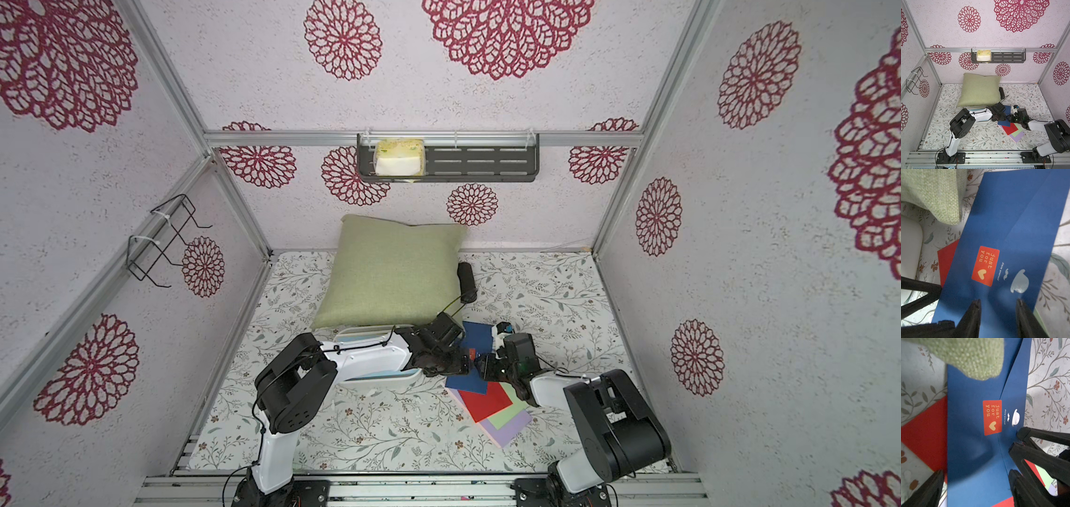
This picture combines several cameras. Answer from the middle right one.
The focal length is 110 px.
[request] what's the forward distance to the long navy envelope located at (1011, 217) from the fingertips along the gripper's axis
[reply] 0.059 m.
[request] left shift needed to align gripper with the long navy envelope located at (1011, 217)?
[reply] No.
